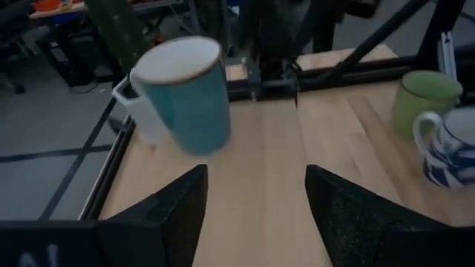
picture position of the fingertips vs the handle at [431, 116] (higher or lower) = lower
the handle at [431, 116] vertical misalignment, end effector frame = 4.0 cm down
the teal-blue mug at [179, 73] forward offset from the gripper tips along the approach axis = 13.9 cm
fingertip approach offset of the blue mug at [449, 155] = 20.9 cm
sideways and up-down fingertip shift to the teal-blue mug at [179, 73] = 6.8 cm left, then 3.3 cm up
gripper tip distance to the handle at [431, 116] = 38.2 cm
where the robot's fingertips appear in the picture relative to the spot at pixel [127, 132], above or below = below
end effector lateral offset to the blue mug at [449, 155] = 28.5 cm right
